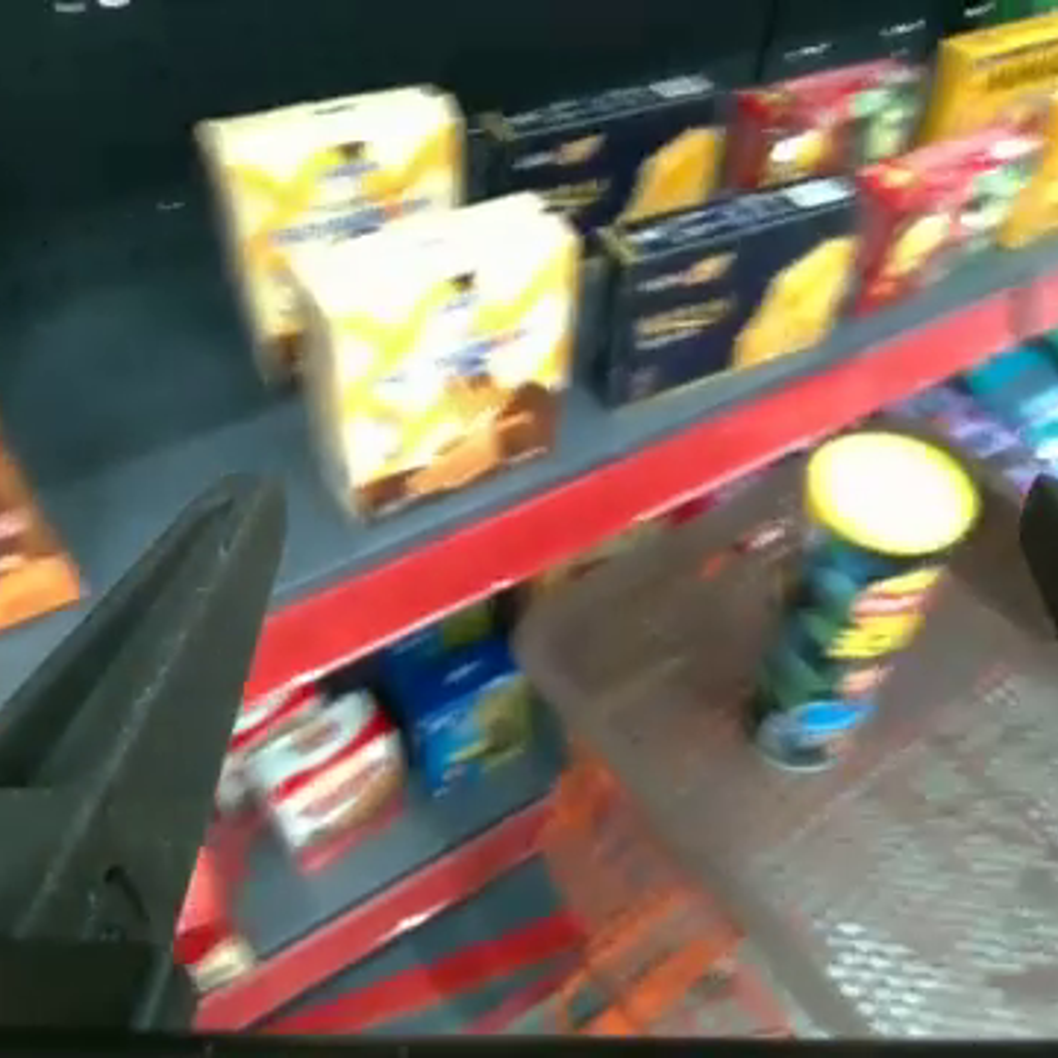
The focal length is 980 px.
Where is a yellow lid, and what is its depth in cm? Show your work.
Position in the image: (886, 486)
Endpoints: (808, 466), (970, 520)
Size in pixels = √((970 − 808)² + (520 − 466)²) = 171 px
Actual size ≈ 7.5 cm
Distance = focal length × actual size ÷ size in pixels = 980 × 7.5 ÷ 171 = 43.0 cm
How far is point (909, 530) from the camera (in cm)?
42.6
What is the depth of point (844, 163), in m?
0.656
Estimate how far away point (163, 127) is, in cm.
55.4
